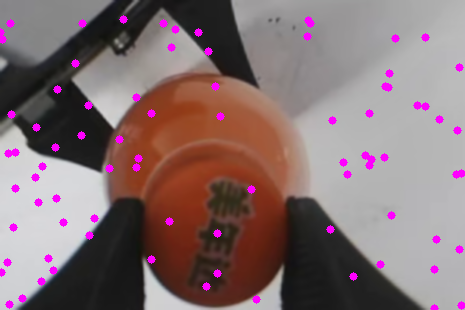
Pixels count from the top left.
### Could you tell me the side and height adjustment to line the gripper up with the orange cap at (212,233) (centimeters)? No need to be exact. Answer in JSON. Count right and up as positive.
{"right_cm": 0, "up_cm": 1}

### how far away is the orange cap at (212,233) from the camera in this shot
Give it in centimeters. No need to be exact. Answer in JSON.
{"estimate_cm": 11}

